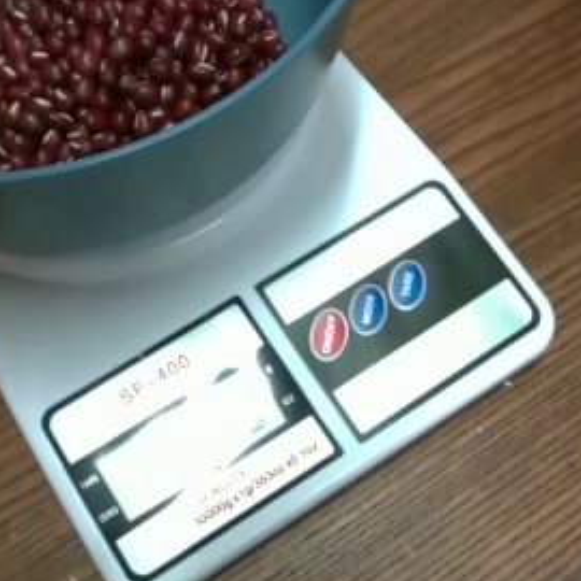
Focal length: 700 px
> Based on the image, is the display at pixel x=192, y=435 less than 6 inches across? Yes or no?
yes
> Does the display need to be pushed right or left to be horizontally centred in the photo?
right
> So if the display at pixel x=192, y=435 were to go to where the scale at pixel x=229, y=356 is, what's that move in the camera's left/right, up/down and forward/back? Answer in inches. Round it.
right 0 inches, up 1 inch and forward 0 inches
